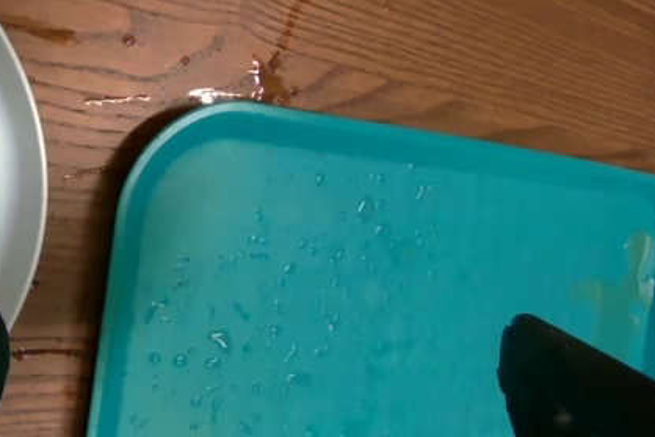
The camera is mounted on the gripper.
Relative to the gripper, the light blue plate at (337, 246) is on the right.
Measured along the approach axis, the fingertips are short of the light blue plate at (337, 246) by one hundred thirty millimetres.
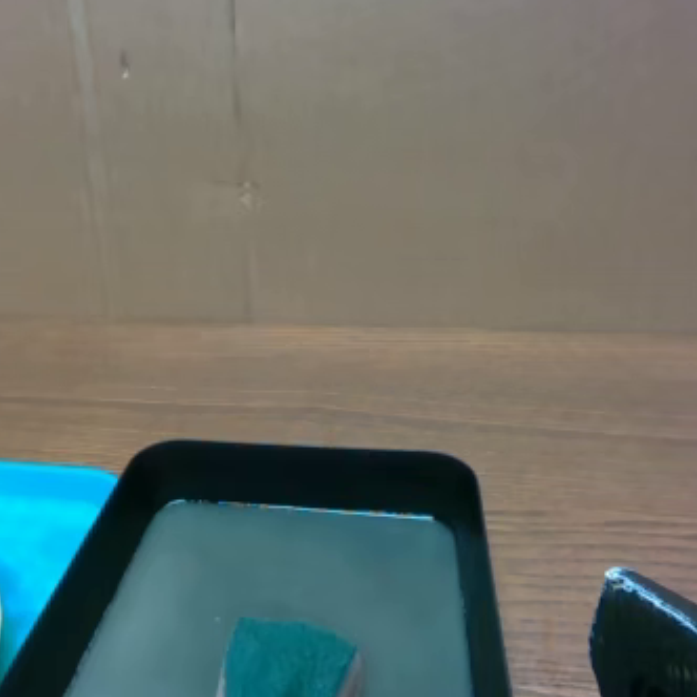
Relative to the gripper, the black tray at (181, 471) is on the left.
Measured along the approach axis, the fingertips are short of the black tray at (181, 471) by two hundred fifty-seven millimetres.
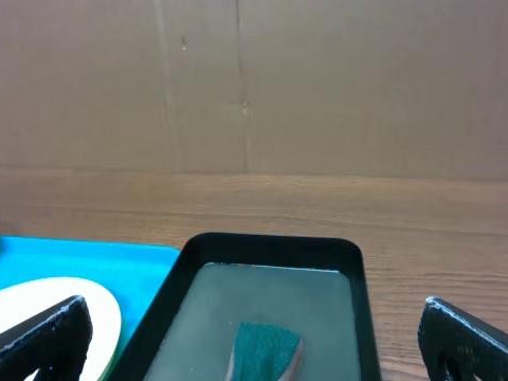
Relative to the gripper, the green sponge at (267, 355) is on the right.
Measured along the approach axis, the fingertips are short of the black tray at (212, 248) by two hundred fifty-seven millimetres.
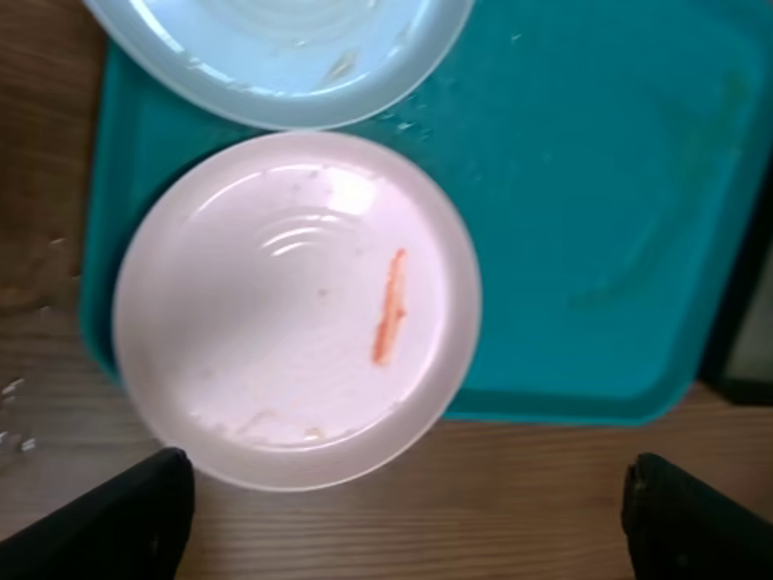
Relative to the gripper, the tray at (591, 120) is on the right.
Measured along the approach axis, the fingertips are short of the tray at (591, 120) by two hundred seventy-one millimetres.
